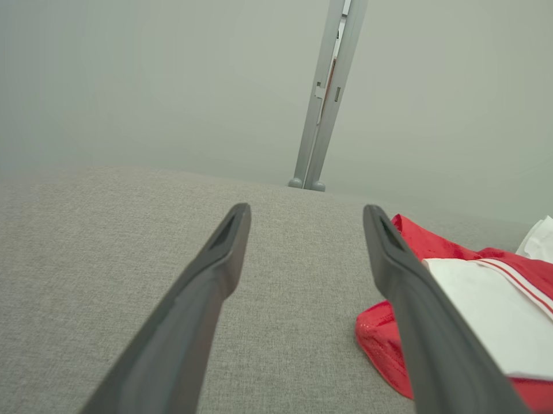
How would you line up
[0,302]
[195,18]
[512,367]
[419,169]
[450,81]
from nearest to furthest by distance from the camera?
[512,367], [0,302], [195,18], [450,81], [419,169]

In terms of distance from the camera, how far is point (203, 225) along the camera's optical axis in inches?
12.79

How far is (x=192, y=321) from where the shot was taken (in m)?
0.064

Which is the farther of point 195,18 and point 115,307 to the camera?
point 195,18

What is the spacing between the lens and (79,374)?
0.184 meters

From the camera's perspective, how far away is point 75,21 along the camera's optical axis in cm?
59.1

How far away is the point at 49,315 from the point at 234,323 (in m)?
0.135

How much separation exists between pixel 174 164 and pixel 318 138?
392mm

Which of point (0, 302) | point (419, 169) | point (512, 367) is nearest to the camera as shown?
point (512, 367)

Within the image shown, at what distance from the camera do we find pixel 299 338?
22.2 centimetres

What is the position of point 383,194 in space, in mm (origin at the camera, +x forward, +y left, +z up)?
(828, -327, 38)

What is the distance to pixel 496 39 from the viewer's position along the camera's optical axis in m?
0.614

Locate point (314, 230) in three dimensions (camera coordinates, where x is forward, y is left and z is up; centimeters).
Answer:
(34.9, -4.8, -2.9)

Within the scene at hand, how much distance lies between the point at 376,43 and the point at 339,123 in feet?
0.665

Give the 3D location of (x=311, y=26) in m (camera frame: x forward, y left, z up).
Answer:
(0.606, -0.078, 0.408)

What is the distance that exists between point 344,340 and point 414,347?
0.180 metres

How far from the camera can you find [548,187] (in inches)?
32.84

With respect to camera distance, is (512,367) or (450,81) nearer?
(512,367)

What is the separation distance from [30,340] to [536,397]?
34.6 centimetres

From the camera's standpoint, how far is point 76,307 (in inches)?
8.71

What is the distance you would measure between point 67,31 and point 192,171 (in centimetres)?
40.0

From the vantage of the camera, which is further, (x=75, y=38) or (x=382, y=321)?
(x=75, y=38)

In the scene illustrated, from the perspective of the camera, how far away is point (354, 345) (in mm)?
223
